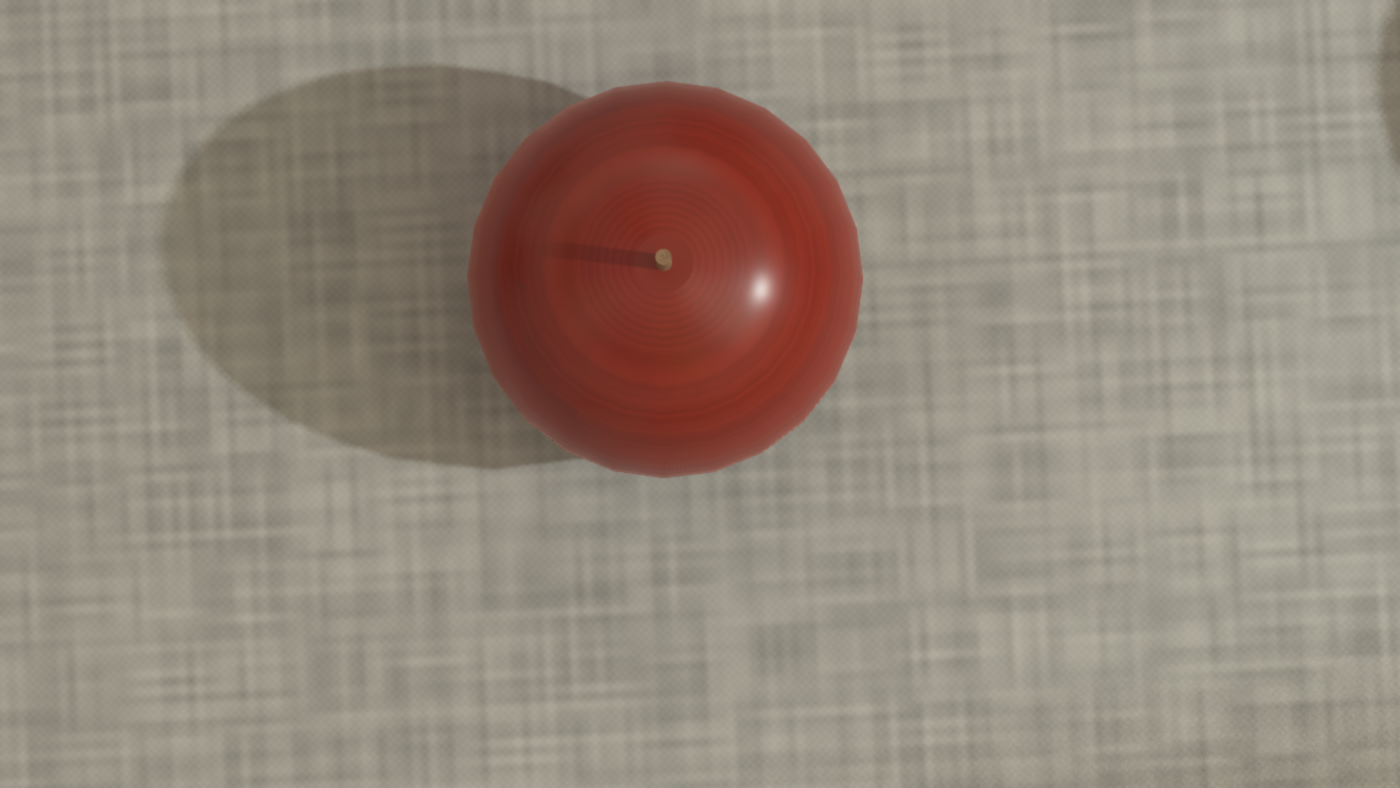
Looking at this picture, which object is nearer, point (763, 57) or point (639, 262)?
point (639, 262)

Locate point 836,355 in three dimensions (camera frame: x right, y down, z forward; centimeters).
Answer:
(2.2, -0.6, 91.1)

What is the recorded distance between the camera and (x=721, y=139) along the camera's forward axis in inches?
35.44

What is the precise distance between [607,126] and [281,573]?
0.101 m

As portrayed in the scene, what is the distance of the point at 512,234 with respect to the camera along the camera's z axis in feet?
2.957

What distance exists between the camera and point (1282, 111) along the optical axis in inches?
37.49

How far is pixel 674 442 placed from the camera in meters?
0.903

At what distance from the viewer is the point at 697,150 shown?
0.897 metres

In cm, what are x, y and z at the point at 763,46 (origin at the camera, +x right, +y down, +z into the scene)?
(1.1, -5.8, 95.3)

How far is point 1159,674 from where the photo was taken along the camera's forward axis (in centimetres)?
94.6

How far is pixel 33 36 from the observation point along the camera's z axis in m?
0.953

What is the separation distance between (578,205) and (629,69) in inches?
2.48

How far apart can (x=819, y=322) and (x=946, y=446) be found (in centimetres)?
5.6

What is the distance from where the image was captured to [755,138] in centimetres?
90.3

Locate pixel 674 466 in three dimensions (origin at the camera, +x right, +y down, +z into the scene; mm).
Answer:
(-4, 12, 911)

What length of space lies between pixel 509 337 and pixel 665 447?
30mm

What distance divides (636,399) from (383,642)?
0.077 m

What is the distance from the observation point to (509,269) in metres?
0.901

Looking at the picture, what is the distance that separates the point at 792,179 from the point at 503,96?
71mm
